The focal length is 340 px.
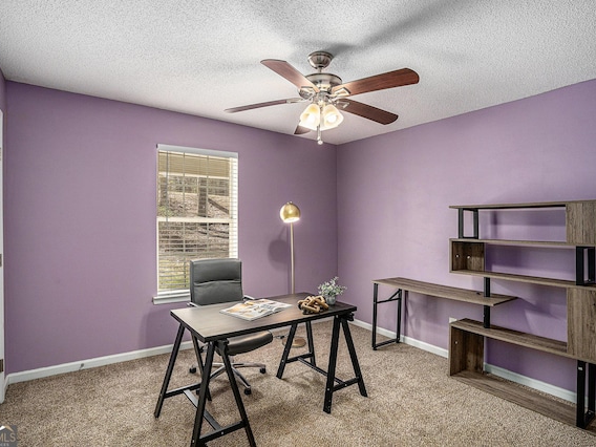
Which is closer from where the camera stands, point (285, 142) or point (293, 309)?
point (293, 309)

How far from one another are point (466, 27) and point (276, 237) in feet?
9.94

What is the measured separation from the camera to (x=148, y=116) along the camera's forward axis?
351cm

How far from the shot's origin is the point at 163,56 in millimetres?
2414

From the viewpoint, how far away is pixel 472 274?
315cm

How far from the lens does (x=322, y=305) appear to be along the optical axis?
265 cm

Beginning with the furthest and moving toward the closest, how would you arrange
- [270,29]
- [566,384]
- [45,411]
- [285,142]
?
[285,142] > [566,384] > [45,411] > [270,29]

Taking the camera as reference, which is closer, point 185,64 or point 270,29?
point 270,29

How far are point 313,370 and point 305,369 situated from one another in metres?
0.07

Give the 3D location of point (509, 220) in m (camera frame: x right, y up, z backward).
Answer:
(1.97, 0.02, -3.29)

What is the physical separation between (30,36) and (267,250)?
9.91ft

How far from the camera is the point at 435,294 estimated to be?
341cm

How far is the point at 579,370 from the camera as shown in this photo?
2543 mm

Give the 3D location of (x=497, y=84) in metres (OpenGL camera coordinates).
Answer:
(1.65, 1.15, -2.91)

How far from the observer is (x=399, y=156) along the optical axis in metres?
4.29

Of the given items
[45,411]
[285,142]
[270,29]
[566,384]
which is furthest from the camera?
[285,142]

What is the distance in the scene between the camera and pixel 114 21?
200 centimetres

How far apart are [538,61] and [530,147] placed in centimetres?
88

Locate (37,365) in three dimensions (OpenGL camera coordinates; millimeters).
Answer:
(-2292, -1249, -2950)

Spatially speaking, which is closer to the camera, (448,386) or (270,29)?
(270,29)

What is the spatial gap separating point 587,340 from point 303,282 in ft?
9.83

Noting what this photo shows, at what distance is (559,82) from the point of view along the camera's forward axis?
112 inches

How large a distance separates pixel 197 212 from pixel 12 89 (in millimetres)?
1933
